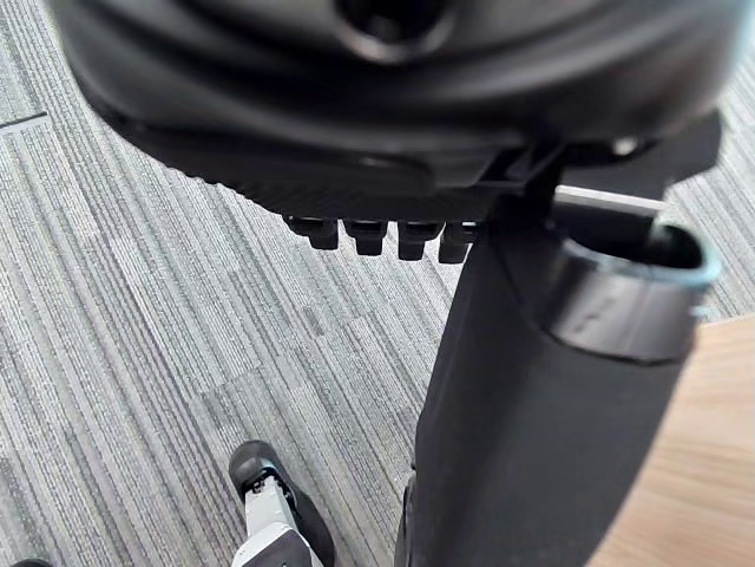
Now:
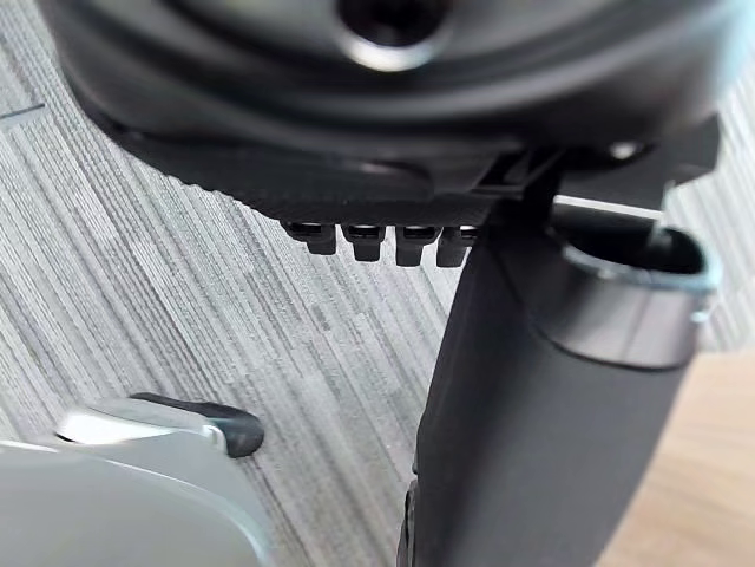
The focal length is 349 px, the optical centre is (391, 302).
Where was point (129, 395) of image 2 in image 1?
[89, 402]
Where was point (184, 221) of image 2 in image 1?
[169, 218]
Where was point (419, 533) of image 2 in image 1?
on the gripper
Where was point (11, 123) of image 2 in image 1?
[12, 129]
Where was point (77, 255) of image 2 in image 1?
[55, 252]
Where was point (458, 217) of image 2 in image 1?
on the gripper
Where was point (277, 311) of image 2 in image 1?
[263, 313]
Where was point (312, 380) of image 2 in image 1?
[300, 393]
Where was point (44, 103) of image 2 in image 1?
[46, 111]
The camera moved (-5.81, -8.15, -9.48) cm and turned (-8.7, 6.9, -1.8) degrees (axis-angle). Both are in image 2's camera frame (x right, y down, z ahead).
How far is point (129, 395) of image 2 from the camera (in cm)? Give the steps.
Match in image 1: (89, 402)
Lens distortion: small
Corrected for the turn = (89, 402) rotated by (8.7, -6.9, 1.8) degrees = (16, 344)
Shift in x = 16 - 129 = -113 px
Pixels from centre = 16 - 391 = -375 px
Depth = (focal length * move right - pixels from centre * move ahead) / shift = (349 * (-5.81) - (-375) * (-9.48)) / (-113) = (-2027.69 - 3555) / (-113) = -5582.69 / (-113) = 49.4 cm
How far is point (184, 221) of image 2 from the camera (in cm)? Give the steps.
Match in image 1: (169, 218)
Lens distortion: small
Corrected for the turn = (169, 218) rotated by (8.7, -6.9, 1.8) degrees = (94, 139)
Shift in x = 94 - 184 = -90 px
Pixels from centre = 94 - 391 = -297 px
Depth = (focal length * move right - pixels from centre * move ahead) / shift = (349 * (-5.81) - (-297) * (-9.48)) / (-90) = (-2027.69 - 2815.56) / (-90) = -4843.25 / (-90) = 53.8 cm
